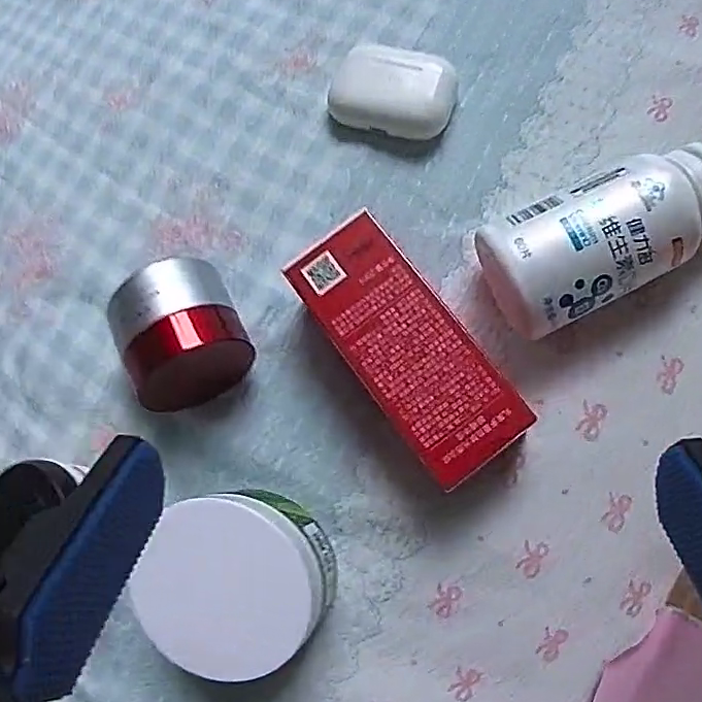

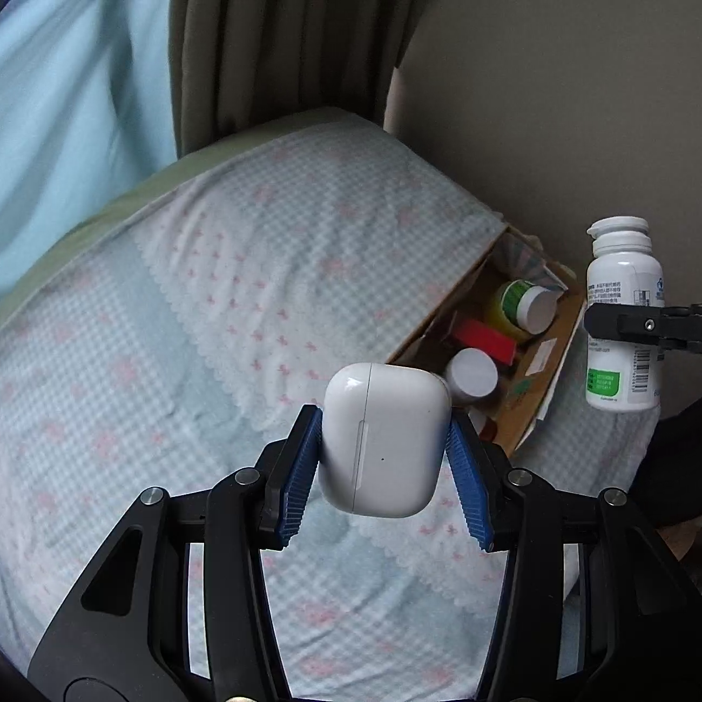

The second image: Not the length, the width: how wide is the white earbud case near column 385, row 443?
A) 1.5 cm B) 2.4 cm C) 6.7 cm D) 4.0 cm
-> D
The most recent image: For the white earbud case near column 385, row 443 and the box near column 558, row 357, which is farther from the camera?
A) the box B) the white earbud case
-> A
